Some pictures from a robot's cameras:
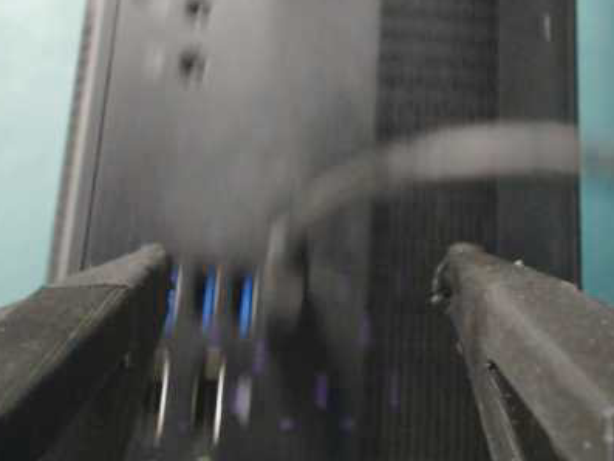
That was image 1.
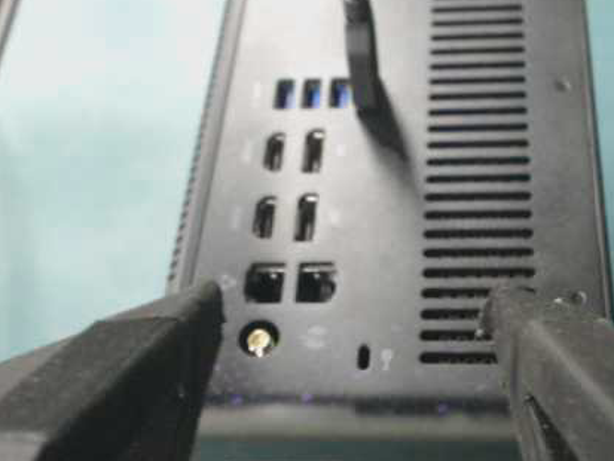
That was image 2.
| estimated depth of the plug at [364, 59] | 27.5 centimetres |
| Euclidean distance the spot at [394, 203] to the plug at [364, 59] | 4.2 centimetres |
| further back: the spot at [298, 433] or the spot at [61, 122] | the spot at [61, 122] |
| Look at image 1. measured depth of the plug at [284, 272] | 22.3 centimetres |
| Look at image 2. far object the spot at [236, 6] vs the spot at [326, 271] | the spot at [236, 6] |
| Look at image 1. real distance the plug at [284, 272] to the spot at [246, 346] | 1.8 centimetres |
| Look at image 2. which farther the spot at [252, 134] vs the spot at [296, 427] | the spot at [252, 134] |
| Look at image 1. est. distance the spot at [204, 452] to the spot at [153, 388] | 1.7 centimetres |
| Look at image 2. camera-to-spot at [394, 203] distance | 26.7 centimetres |
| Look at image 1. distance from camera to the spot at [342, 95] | 23.6 centimetres |
